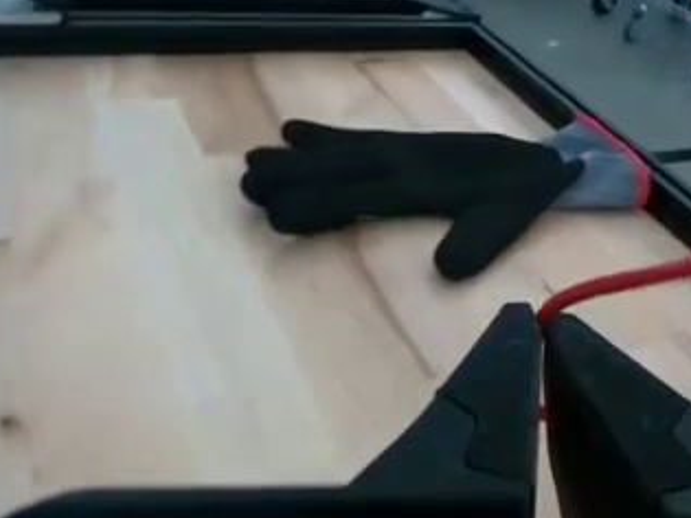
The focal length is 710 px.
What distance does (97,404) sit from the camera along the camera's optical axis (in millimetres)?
257

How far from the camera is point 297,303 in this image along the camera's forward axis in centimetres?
30.4

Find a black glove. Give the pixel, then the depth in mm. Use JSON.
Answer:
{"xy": [417, 178], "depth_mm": 362}

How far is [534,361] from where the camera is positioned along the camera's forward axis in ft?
0.27

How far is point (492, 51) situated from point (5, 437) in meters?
0.41

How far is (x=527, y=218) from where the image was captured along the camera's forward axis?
355 mm

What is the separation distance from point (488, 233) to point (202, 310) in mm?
135

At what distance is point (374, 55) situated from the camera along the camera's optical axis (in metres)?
0.51

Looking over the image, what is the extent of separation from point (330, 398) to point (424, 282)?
0.08m

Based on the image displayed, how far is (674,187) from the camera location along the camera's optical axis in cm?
38.1

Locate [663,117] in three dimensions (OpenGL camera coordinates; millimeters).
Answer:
(1108, 493, -2311)

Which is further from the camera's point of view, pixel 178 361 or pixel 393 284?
pixel 393 284

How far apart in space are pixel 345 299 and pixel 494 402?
23.7 centimetres

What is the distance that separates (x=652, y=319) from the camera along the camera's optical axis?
1.046ft

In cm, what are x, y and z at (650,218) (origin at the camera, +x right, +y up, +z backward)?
(17.6, 2.3, -38.7)

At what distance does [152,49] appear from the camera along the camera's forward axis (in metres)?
0.47

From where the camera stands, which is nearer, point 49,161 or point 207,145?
point 49,161

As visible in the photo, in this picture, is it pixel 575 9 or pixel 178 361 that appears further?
pixel 575 9
